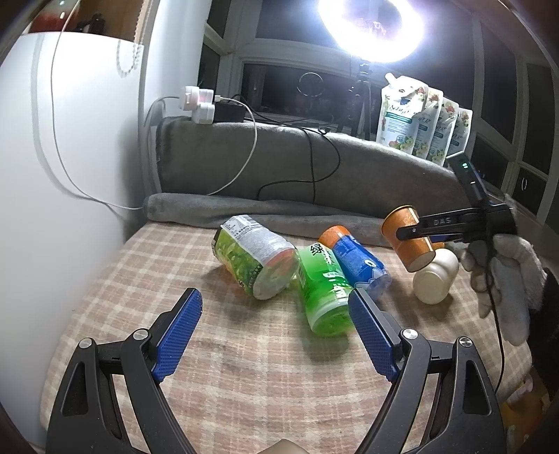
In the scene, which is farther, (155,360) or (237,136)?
(237,136)

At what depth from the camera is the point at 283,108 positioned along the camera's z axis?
3.345ft

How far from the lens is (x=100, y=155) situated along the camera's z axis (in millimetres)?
267

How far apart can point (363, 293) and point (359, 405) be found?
0.516 ft

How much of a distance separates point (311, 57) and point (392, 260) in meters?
1.037

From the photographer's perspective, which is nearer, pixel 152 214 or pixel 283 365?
pixel 283 365

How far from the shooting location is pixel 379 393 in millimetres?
164

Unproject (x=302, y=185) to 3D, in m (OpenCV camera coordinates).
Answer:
(0.052, -0.090, 0.410)

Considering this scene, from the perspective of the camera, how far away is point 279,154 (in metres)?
0.382

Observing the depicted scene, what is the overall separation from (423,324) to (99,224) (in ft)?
1.873

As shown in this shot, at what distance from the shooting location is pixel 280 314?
25.7 cm

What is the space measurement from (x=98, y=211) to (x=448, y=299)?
26.05 inches

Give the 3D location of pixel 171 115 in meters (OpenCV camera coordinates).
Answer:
(-0.276, -0.310, 0.458)

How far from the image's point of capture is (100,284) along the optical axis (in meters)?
0.235

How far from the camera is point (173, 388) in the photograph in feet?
0.493

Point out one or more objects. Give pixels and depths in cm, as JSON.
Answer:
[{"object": "green-labelled jar", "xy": [256, 260], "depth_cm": 23.3}, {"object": "green bottle", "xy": [324, 290], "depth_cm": 22.4}, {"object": "grey blanket", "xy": [285, 157], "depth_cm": 38.4}, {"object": "cup", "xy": [407, 242], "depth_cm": 26.6}, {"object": "checked cloth", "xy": [244, 349], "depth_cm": 20.5}]

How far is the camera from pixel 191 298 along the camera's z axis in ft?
0.337

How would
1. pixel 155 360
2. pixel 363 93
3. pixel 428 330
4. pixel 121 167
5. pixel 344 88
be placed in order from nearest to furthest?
pixel 155 360
pixel 428 330
pixel 121 167
pixel 363 93
pixel 344 88
